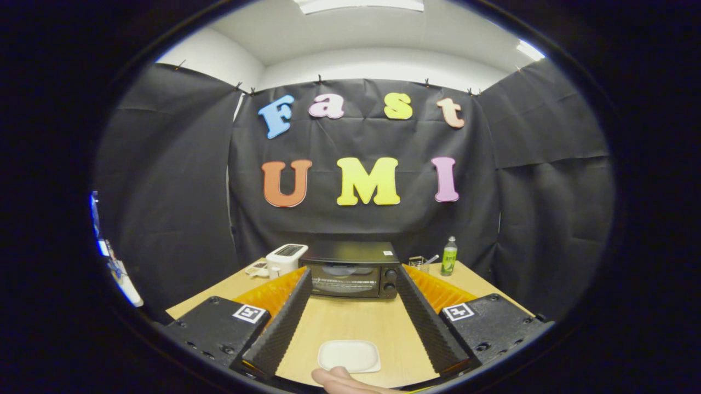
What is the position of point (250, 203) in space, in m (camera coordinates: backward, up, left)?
(-0.905, 0.006, 0.598)

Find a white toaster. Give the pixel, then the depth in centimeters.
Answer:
(285, 257), 55.1 centimeters

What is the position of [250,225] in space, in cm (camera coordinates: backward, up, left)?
(-91.8, -14.1, 61.1)

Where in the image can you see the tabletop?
(351, 323)

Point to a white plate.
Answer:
[349,355]

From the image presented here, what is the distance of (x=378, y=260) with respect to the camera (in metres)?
0.499

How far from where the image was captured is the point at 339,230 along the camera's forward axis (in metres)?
0.904

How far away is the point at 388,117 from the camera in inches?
37.42

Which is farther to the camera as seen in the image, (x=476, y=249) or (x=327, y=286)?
(x=476, y=249)

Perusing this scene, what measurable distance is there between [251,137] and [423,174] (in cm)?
108.1

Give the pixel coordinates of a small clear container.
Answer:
(419, 264)

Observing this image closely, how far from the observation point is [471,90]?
2.922 feet

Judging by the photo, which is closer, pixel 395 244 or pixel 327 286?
pixel 327 286

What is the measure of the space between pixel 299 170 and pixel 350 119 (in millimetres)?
457

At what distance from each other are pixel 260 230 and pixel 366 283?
710mm

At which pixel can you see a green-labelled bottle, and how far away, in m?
[449, 256], 0.620 m

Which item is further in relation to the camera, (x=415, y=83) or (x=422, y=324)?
(x=415, y=83)

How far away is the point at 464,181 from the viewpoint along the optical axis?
0.914 meters

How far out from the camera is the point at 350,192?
36.71 inches

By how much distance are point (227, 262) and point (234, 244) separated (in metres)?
0.139

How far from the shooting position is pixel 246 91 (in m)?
0.909

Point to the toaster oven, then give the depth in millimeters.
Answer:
(351, 271), 484 millimeters

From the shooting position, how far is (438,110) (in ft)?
3.029
